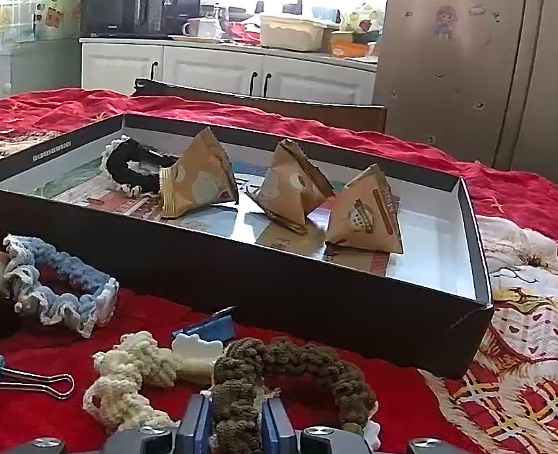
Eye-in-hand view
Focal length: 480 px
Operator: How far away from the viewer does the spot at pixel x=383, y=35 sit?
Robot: Roughly 52.0 inches.
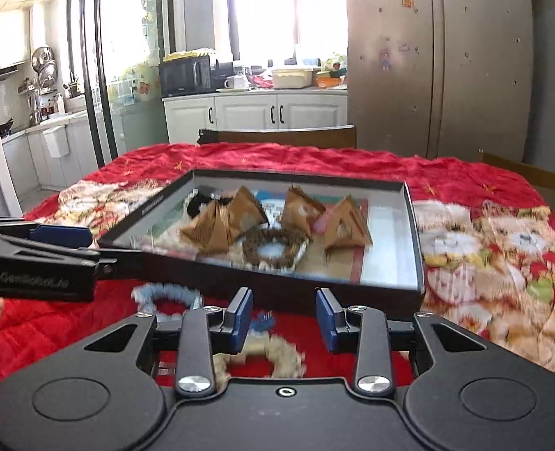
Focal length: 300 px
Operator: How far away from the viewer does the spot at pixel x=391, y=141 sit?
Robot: Roughly 51.8 inches.
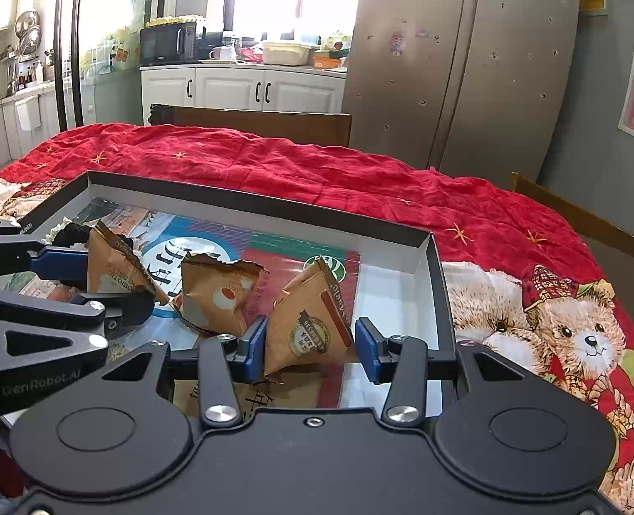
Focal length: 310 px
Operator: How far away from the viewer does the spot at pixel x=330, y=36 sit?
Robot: Roughly 56.2 inches.
